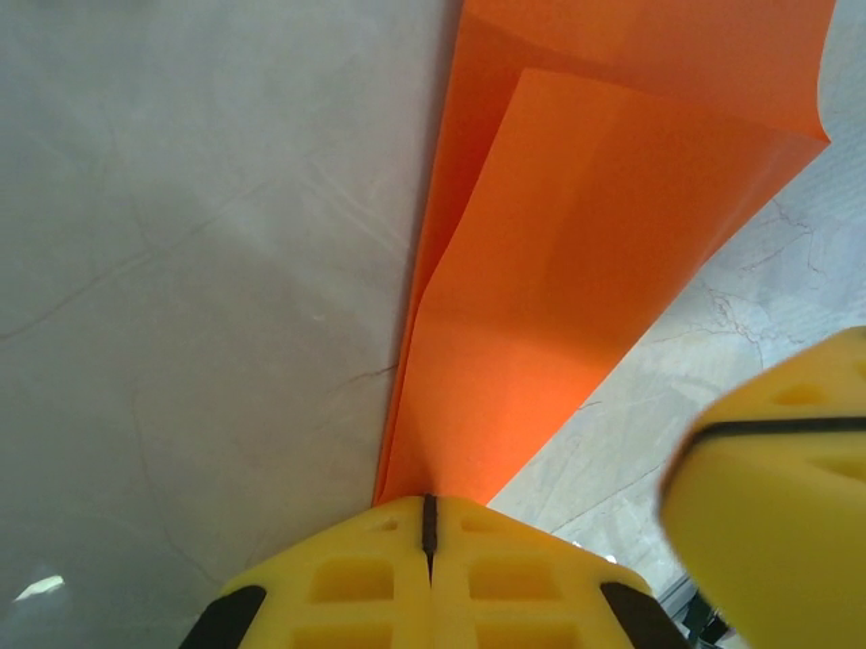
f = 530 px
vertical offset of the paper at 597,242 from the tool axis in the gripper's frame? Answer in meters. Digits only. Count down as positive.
-0.046
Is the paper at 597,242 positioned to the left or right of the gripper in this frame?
right
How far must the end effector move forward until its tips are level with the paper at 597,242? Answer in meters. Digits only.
0.019
